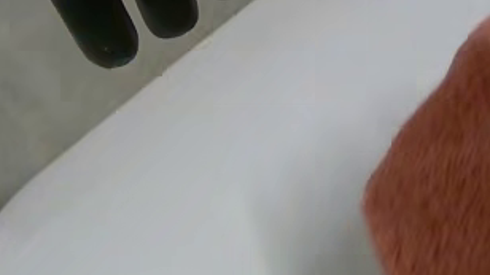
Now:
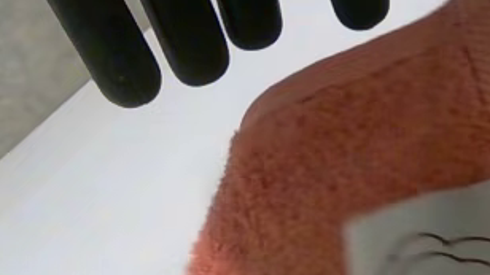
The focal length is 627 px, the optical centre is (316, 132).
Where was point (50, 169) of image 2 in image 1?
[174, 117]
